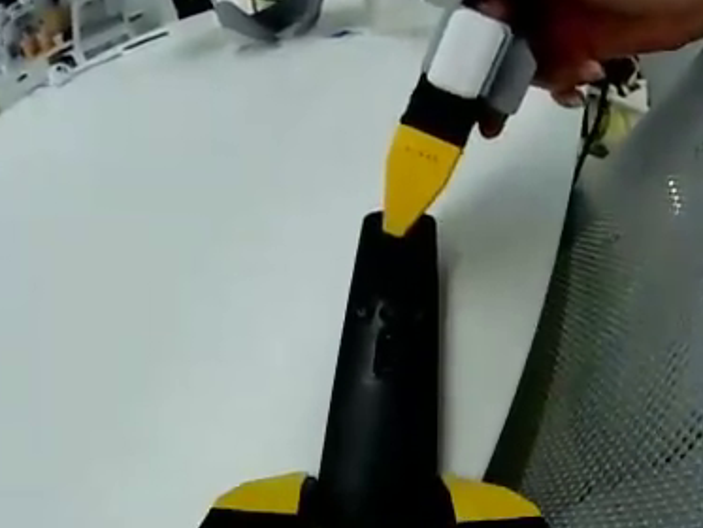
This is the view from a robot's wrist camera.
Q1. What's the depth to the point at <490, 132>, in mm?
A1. 177 millimeters

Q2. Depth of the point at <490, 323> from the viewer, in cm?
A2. 16.4 centimeters

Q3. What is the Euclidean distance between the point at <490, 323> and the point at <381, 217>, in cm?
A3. 6.9 centimeters

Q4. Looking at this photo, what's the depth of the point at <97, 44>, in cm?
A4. 191.6 centimeters

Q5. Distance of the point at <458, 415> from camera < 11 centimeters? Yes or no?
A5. No

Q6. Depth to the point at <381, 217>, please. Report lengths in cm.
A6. 18.5 centimeters

